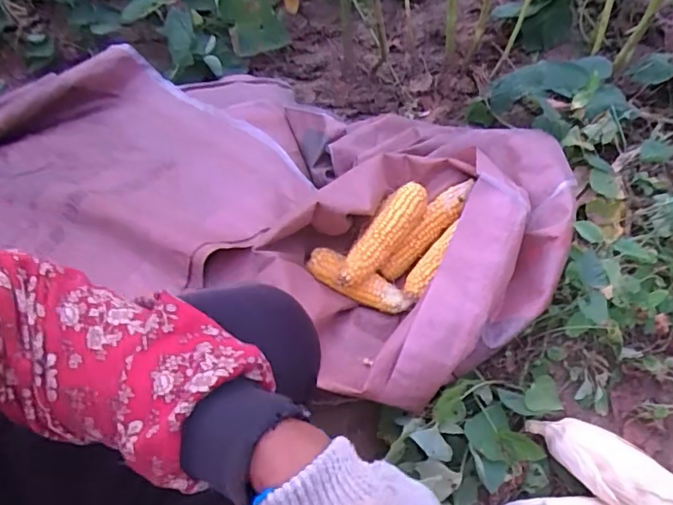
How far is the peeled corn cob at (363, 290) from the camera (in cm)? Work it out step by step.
Edge pixels: (309, 257), (407, 310)
Actual size ≈ 15.6 cm
Apparent size = √((407 − 309)² + (310 − 257)²) = 111 px
Focal length ≈ 540 px
Depth = focal length × actual size ÷ apparent size = 540 × 15.6 ÷ 111 = 75.9 cm
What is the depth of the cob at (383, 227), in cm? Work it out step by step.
Edge pixels: (420, 184), (344, 285)
Actual size ≈ 17.8 cm
Apparent size = √((420 − 344)² + (285 − 184)²) = 126 px
Depth = focal length × actual size ÷ apparent size = 540 × 17.8 ÷ 126 = 76.3 cm
